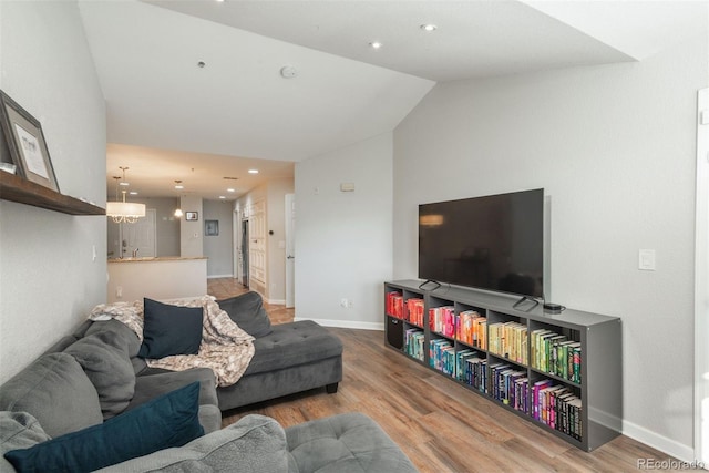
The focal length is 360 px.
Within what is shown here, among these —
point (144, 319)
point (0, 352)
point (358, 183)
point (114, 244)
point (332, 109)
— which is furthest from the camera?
point (114, 244)

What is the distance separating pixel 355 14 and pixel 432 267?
7.92 feet

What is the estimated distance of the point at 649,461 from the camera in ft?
6.72

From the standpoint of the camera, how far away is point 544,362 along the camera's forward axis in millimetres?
2430

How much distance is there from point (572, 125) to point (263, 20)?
7.84 ft

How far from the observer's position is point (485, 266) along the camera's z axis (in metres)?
3.07

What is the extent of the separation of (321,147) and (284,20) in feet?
8.01

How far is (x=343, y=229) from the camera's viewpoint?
199 inches

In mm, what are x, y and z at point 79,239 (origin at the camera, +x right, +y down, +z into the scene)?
(-1863, 22, 2408)

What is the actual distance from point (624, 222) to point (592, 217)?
201mm

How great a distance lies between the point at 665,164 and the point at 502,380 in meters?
1.79

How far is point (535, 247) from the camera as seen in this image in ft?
8.72

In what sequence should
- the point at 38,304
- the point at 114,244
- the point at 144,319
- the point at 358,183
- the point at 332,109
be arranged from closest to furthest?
the point at 38,304 → the point at 144,319 → the point at 332,109 → the point at 358,183 → the point at 114,244

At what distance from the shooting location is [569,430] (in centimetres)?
223

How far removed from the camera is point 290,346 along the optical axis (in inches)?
109

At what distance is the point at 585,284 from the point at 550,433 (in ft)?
3.44

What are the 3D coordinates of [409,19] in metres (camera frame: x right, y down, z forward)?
(0.35, -1.38, 2.26)

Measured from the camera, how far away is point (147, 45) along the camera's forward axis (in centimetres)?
289

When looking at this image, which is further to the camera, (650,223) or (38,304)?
(650,223)

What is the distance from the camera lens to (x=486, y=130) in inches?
132

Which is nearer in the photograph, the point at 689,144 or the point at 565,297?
the point at 689,144

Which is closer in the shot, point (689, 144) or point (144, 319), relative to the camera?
point (689, 144)

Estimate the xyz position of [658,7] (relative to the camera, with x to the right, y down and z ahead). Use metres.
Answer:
(1.57, -1.18, 1.84)
